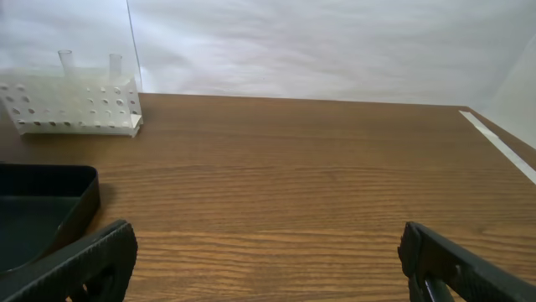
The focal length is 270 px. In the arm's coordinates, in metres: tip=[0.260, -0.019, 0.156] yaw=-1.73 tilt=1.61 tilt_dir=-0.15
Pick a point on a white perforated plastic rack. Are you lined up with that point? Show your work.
White perforated plastic rack: pixel (75, 106)
Where the gripper would land if it went straight down: below the picture
Gap right in the picture ≈ -0.306 m
Gap up in the picture ≈ 0.297 m
Picture right, in the arm's axes = (cos(yaw), sin(yaw)) = (cos(-1.73), sin(-1.73)) = (-0.159, -0.987)
Picture up, in the arm's axes = (-sin(yaw), cos(yaw)) = (0.987, -0.159)
Move = gap right × picture right + gap up × picture up = -0.306 × (-0.159, -0.987) + 0.297 × (0.987, -0.159) = (0.342, 0.255) m
New position = tip + move = (0.260, -0.019) + (0.342, 0.255) = (0.602, 0.236) m
Length of the move = √(0.342² + 0.255²) = 0.427 m
Lined up (within 0.02 m)? 0.427 ≥ 0.02, so no
